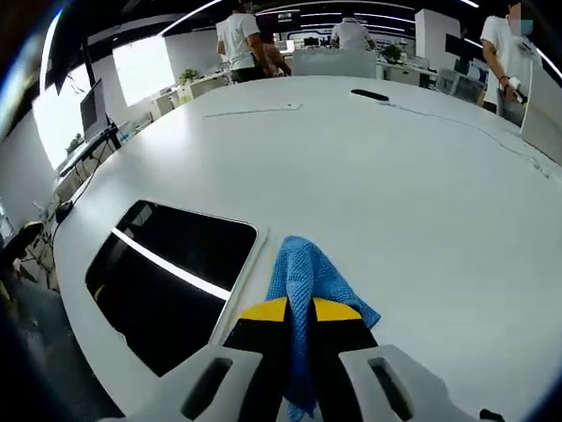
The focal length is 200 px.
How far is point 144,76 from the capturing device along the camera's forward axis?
3.168 meters

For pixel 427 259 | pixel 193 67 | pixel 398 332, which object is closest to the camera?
pixel 398 332

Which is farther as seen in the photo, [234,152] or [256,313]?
[234,152]

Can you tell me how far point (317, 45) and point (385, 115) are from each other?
5506mm

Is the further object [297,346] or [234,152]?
[234,152]

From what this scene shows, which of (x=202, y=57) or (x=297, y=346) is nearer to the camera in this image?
(x=297, y=346)

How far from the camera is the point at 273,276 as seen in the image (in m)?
0.128

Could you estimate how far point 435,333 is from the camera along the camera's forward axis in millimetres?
84

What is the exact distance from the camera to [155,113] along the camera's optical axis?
363.3 centimetres

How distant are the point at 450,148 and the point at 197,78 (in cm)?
461.6

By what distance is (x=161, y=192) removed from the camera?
25.5cm

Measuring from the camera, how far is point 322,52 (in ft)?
2.453

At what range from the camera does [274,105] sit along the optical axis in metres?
0.456

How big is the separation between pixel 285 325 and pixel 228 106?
0.633 metres

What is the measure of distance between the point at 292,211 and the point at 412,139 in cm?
25.0

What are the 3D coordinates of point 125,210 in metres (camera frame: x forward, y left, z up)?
(0.245, 0.250, 0.001)

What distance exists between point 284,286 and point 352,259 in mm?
59

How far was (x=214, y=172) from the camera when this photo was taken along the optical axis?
0.263m

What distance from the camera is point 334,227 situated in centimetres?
16.5

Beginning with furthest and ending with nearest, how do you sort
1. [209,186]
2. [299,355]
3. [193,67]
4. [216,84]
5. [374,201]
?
1. [193,67]
2. [216,84]
3. [209,186]
4. [374,201]
5. [299,355]

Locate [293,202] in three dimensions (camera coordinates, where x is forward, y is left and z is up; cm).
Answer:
(19.5, -1.3, 0.9)

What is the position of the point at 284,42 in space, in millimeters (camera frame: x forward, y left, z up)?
(2053, -16, 2403)

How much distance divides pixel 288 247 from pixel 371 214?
8.7cm
